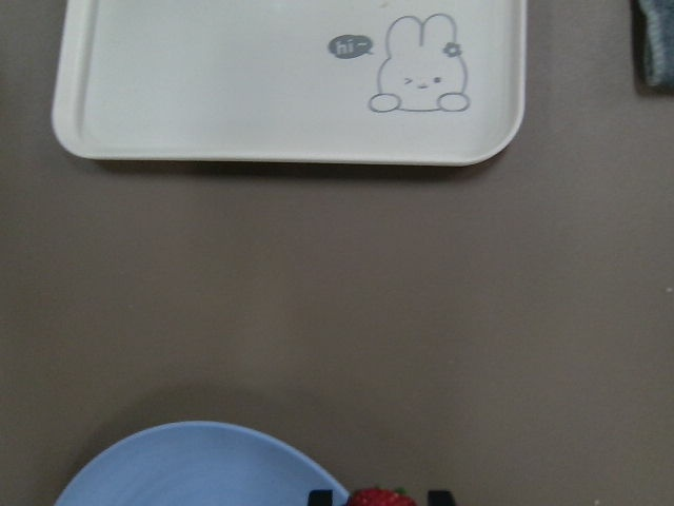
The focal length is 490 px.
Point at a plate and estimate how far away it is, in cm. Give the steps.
Position in the image: (344, 81)
Edges: (57, 82), (523, 82)
Size in the image = 523 - 57 = 466 px
Real size ~ 31.0 cm
Depth = focal length * real size / size in the image = 490 * 31.0 / 466 = 32.6 cm
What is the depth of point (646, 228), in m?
0.26
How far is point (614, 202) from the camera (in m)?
0.27
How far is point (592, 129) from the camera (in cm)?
27.5
